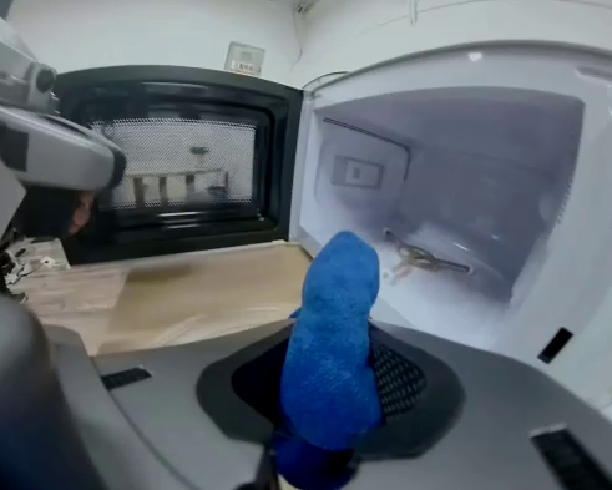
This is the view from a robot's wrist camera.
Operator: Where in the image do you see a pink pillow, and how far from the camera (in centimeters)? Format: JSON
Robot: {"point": null, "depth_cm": null}
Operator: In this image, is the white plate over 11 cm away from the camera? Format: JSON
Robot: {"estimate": null}
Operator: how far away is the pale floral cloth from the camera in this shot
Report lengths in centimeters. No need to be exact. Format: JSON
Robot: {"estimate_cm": null}
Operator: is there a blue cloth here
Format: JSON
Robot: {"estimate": true}
